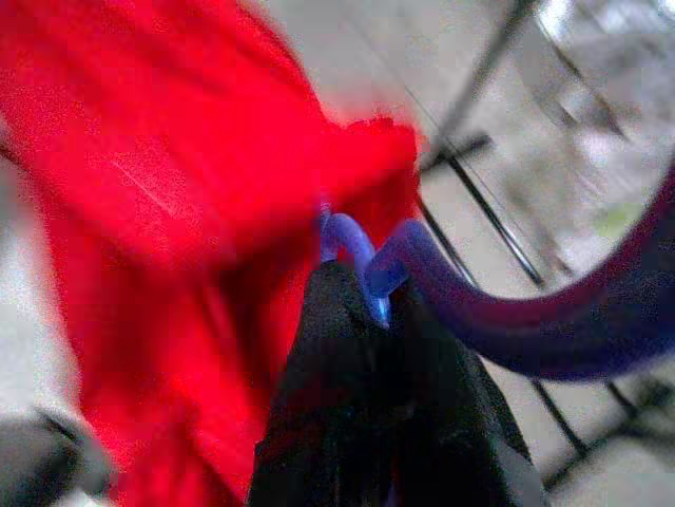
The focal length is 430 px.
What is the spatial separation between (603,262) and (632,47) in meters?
0.453

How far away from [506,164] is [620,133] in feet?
1.519

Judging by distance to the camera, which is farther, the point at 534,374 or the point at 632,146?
the point at 632,146

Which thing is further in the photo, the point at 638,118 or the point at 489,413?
the point at 638,118

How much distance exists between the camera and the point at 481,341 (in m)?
0.063

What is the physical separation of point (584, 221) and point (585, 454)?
445mm

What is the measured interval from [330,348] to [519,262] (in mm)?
873

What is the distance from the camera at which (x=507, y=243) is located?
871 mm

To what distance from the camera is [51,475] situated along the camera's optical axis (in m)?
0.404

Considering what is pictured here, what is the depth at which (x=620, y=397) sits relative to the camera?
77.6 centimetres

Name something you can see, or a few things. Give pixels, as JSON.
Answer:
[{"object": "purple hanger", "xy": [506, 306]}]

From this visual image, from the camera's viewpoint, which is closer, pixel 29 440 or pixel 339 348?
pixel 339 348

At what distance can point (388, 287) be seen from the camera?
0.074 meters

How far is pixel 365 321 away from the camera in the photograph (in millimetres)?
69

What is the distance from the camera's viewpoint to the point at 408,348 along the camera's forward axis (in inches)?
2.64

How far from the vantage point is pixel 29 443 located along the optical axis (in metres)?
0.415

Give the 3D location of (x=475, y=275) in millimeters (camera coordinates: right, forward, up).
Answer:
(266, 826, -48)

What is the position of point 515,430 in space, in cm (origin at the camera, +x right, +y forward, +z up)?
(2.8, 6.7, -2.8)
